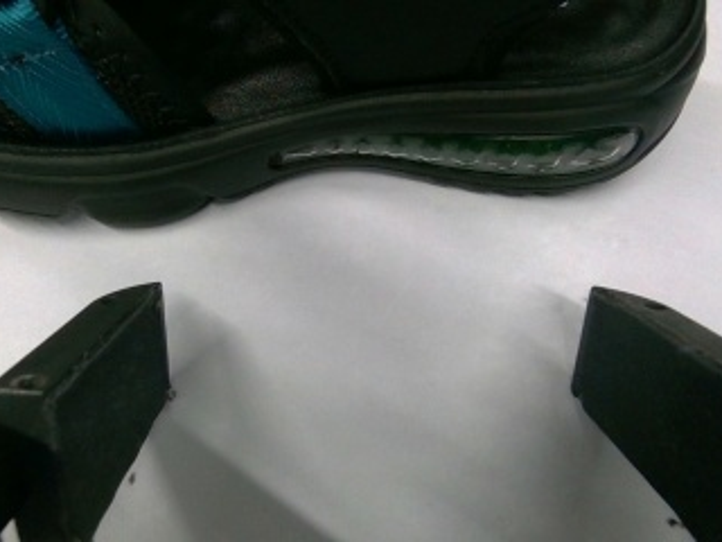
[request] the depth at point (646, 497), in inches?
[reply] Around 3.5in.
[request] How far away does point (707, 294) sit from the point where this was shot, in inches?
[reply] It's roughly 5.0in from the lens.
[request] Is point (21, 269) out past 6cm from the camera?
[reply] Yep
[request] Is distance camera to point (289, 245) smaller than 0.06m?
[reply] Nope
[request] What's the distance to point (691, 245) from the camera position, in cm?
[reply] 13.3cm, roughly.
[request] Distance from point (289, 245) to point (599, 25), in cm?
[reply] 8.7cm or so.
